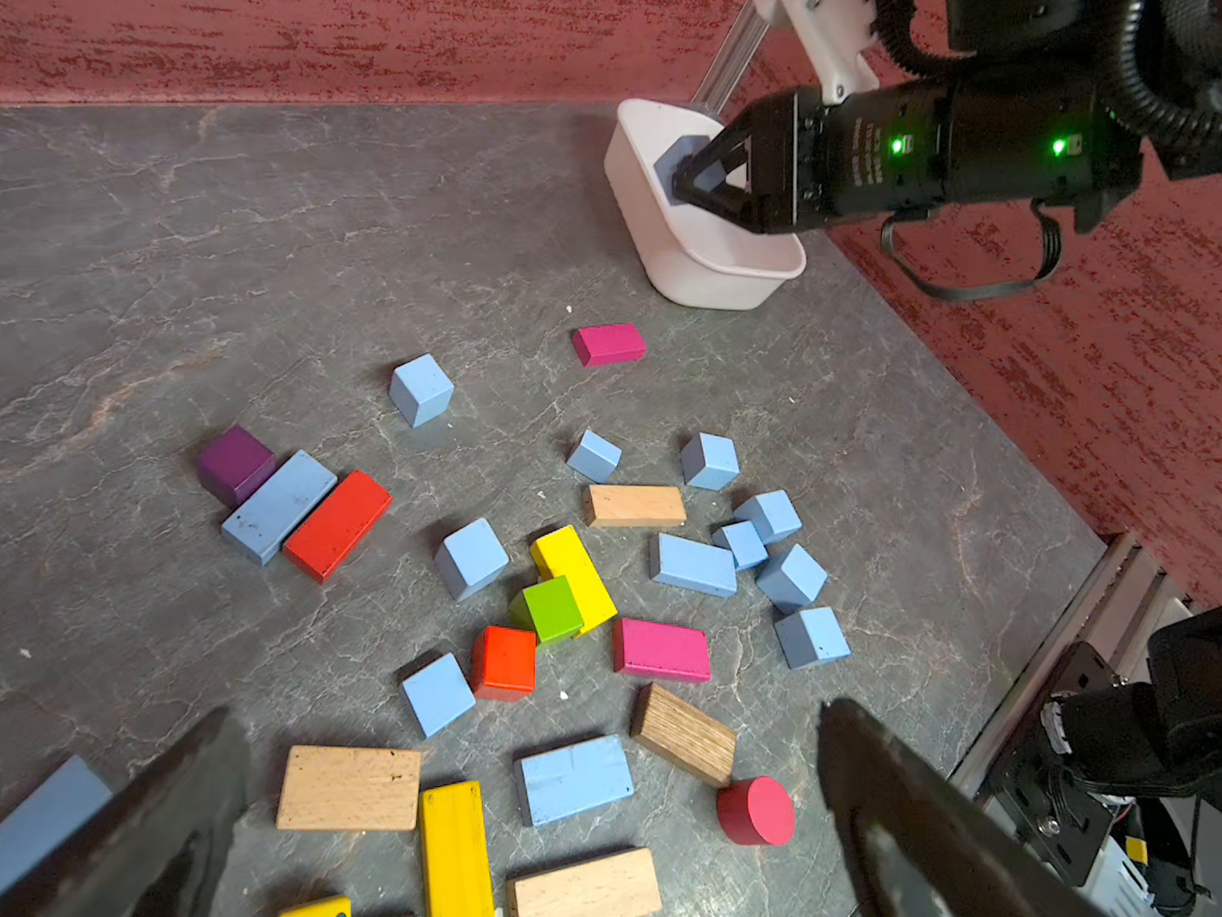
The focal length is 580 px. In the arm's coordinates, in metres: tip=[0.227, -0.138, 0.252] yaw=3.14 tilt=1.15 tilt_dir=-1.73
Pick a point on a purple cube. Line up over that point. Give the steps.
Purple cube: pixel (238, 462)
Where the gripper would land: (377, 824)
Gap right in the picture ≈ -0.100 m
Gap up in the picture ≈ 0.155 m
Picture right, in the arm's axes = (cos(yaw), sin(yaw)) = (cos(3.14), sin(3.14)) = (-1.000, 0.002)
Picture up, in the arm's axes = (-sin(yaw), cos(yaw)) = (-0.002, -1.000)
Move = gap right · picture right + gap up · picture up = -0.100 · (-1.000, 0.002) + 0.155 · (-0.002, -1.000) = (0.100, -0.155) m
Goal = tip + move = (0.227, -0.138) + (0.100, -0.155) = (0.327, -0.293) m
Distance to move = √(0.100² + (-0.155)²) = 0.184 m
Lined up before the move (within 0.02 m)? 0.184 ≥ 0.02, so no
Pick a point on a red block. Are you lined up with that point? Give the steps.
Red block: pixel (336, 527)
Where the gripper would land: (377, 824)
Gap right in the picture ≈ -0.043 m
Gap up in the picture ≈ 0.134 m
Picture right, in the arm's axes = (cos(yaw), sin(yaw)) = (cos(3.14), sin(3.14)) = (-1.000, 0.002)
Picture up, in the arm's axes = (-sin(yaw), cos(yaw)) = (-0.002, -1.000)
Move = gap right · picture right + gap up · picture up = -0.043 · (-1.000, 0.002) + 0.134 · (-0.002, -1.000) = (0.043, -0.134) m
Goal = tip + move = (0.227, -0.138) + (0.043, -0.134) = (0.270, -0.272) m
Distance to move = √(0.043² + (-0.134)²) = 0.141 m
Lined up (within 0.02 m)? 0.141 ≥ 0.02, so no
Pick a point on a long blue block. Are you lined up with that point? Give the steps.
Long blue block: pixel (697, 566)
Where the gripper would land: (377, 824)
Gap right in the picture ≈ 0.199 m
Gap up in the picture ≈ 0.143 m
Picture right, in the arm's axes = (cos(yaw), sin(yaw)) = (cos(3.14), sin(3.14)) = (-1.000, 0.002)
Picture up, in the arm's axes = (-sin(yaw), cos(yaw)) = (-0.002, -1.000)
Move = gap right · picture right + gap up · picture up = 0.199 · (-1.000, 0.002) + 0.143 · (-0.002, -1.000) = (-0.199, -0.143) m
Goal = tip + move = (0.227, -0.138) + (-0.199, -0.143) = (0.028, -0.281) m
Distance to move = √((-0.199)² + (-0.143)²) = 0.245 m
Lined up (within 0.02 m)? 0.245 ≥ 0.02, so no
